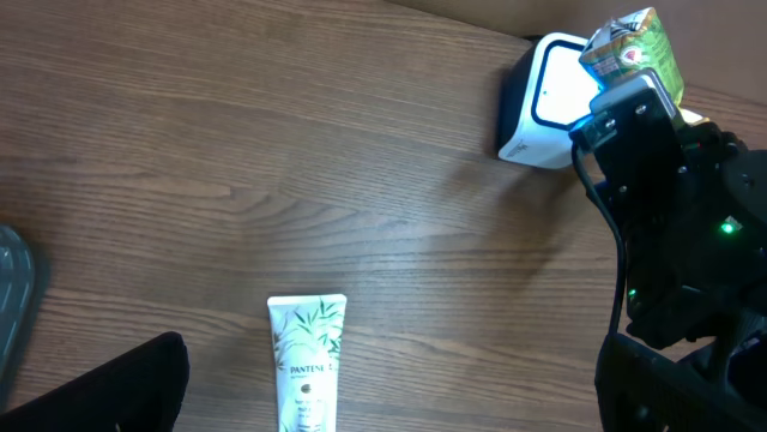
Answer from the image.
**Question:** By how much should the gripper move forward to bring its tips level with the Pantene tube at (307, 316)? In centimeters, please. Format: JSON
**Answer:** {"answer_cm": 23.1}

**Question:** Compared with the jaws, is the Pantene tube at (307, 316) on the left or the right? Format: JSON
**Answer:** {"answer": "left"}

